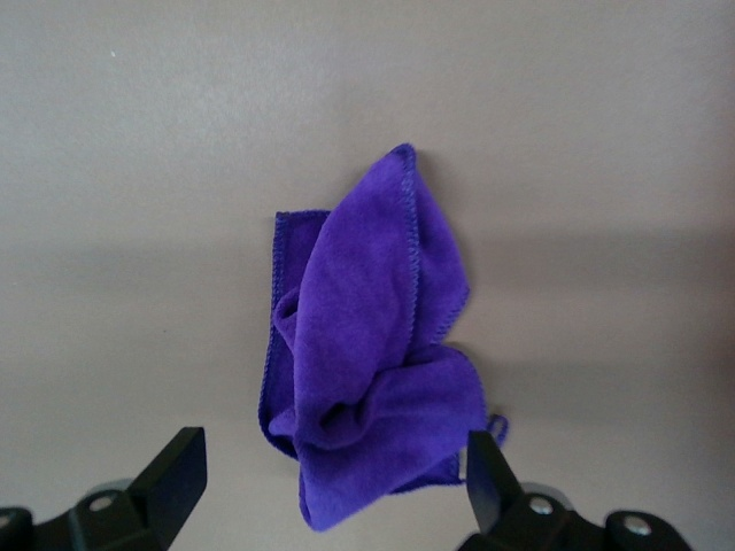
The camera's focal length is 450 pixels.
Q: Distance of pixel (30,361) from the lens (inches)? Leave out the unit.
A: 11.7
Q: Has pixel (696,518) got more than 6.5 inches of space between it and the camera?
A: Yes
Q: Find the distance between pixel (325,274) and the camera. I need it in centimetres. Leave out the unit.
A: 20.0
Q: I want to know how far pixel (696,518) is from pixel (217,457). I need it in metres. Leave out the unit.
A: 0.299
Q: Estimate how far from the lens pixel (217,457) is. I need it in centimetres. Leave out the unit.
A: 29.6
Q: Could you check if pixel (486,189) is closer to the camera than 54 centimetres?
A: Yes
